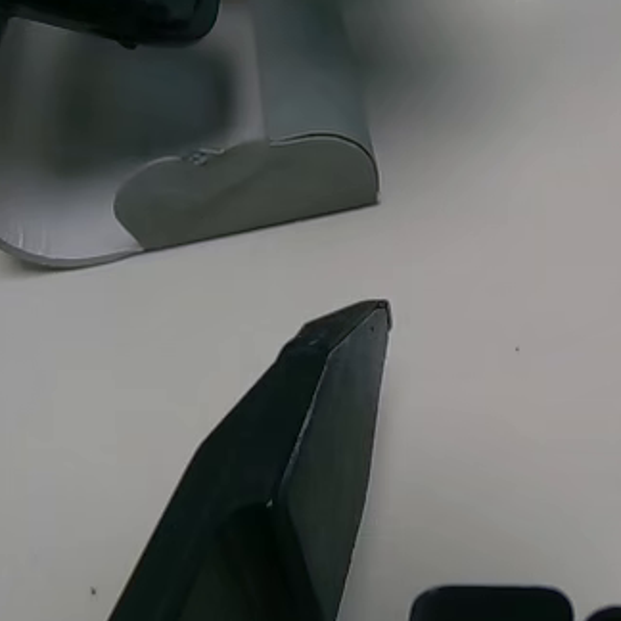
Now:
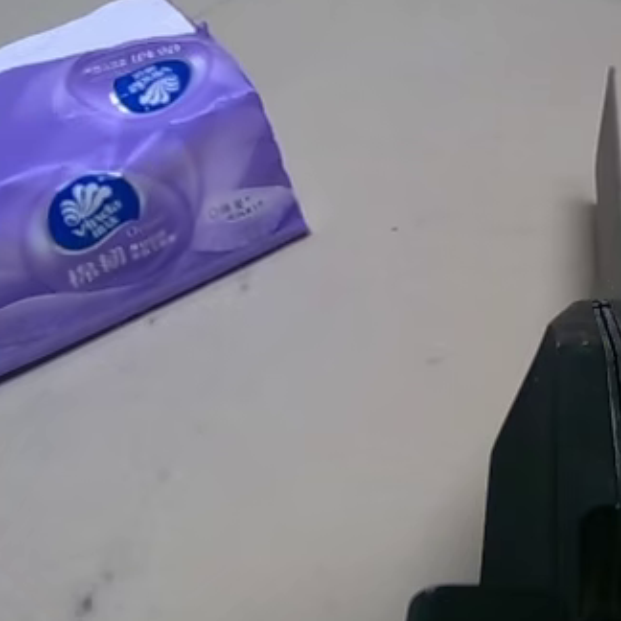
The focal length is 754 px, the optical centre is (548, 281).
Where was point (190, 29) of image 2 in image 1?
out of view
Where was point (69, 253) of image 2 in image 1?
out of view
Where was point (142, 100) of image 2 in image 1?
out of view
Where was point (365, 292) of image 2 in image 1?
out of view
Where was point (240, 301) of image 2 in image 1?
out of view
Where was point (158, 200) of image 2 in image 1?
out of view
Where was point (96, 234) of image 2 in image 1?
out of view
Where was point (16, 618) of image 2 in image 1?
out of view
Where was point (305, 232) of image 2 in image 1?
out of view
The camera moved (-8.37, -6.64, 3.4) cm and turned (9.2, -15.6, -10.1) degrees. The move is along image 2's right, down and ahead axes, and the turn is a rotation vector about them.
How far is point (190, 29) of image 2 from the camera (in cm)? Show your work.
In image 1: out of view, so can't triangulate
Depth ~ 24.8 cm
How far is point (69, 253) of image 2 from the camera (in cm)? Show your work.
In image 1: out of view, so can't triangulate
Depth ~ 21.3 cm
